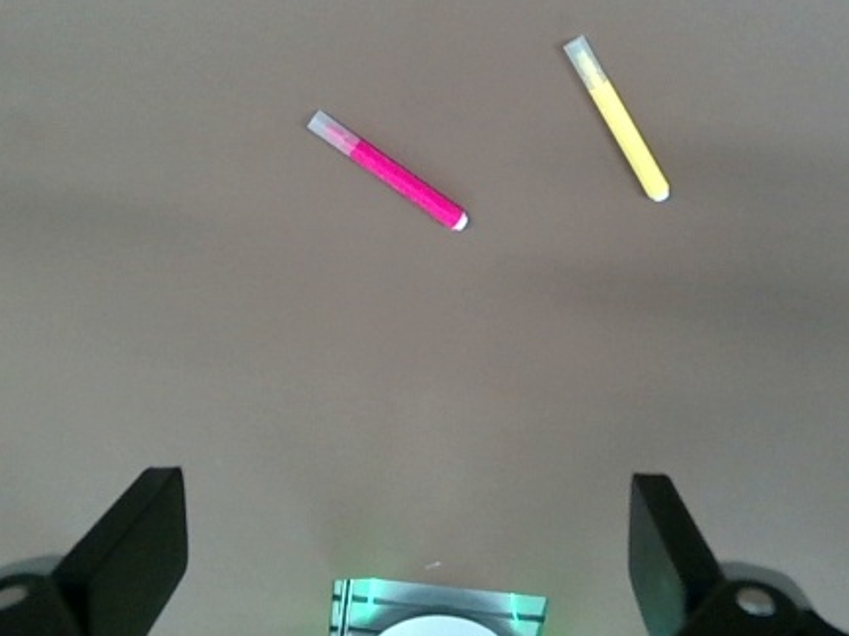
[request] For alignment with the magenta pen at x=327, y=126, is a left correction of the hand required?
[reply] Yes.
[request] What is the projected distance from the fingertips to the magenta pen along the approach direction? Report lengths in meters.
[reply] ~0.385 metres.
